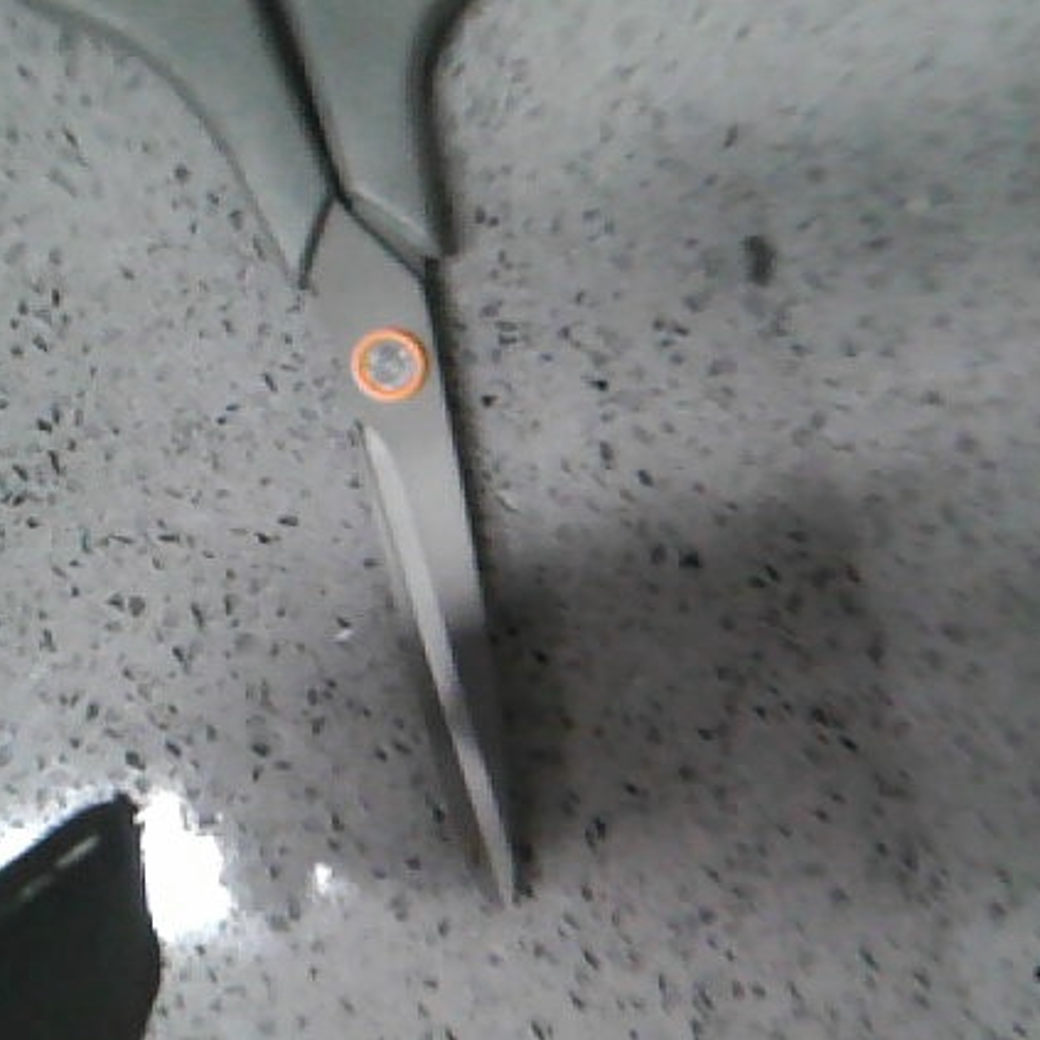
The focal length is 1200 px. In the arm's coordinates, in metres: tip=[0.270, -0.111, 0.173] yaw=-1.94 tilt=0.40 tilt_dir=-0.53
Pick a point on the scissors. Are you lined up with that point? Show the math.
Scissors: pixel (306, 84)
Where the gripper would land: (602, 780)
Offset right in the picture: about -0.040 m
Offset up in the picture: about 0.106 m
Picture right, in the arm's axes = (cos(yaw), sin(yaw)) = (cos(-1.94), sin(-1.94)) = (-0.361, -0.933)
Picture up, in the arm's axes = (-sin(yaw), cos(yaw)) = (0.933, -0.361)
Move = offset right * picture right + offset up * picture up = -0.040 * (-0.361, -0.933) + 0.106 * (0.933, -0.361) = (0.113, -0.001) m
Goal = tip + move = (0.270, -0.111) + (0.113, -0.001) = (0.383, -0.112) m
Distance to move = sqrt(0.113^2 + (-0.001)^2) = 0.113 m
Lined up (within 0.02 m)? 0.113 >= 0.02, so no
